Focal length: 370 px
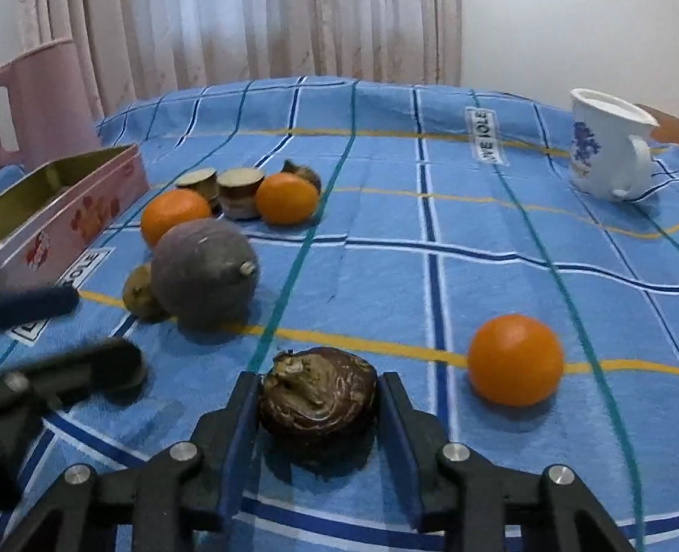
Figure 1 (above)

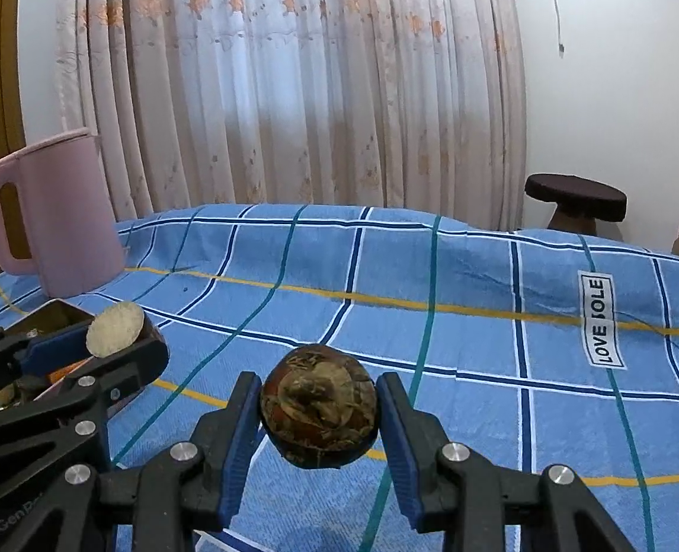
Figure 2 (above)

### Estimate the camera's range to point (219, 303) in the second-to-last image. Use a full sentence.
Point (219, 303) in the second-to-last image appears at a camera distance of 14.8cm.

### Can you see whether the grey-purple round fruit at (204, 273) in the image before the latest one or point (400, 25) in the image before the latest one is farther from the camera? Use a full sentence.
Of the pair the grey-purple round fruit at (204, 273) in the image before the latest one and point (400, 25) in the image before the latest one, the one farther out is point (400, 25) in the image before the latest one.

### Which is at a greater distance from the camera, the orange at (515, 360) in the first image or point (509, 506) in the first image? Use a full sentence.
Given the orange at (515, 360) in the first image and point (509, 506) in the first image, the farther one from the lens is the orange at (515, 360) in the first image.

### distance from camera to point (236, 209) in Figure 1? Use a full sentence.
As far as I can tell, point (236, 209) in Figure 1 is 24.3cm from the camera.

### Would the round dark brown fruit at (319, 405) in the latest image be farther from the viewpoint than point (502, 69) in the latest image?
nope

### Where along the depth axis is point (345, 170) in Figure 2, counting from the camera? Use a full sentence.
Measured from the camera, point (345, 170) in Figure 2 is 140.4cm away.

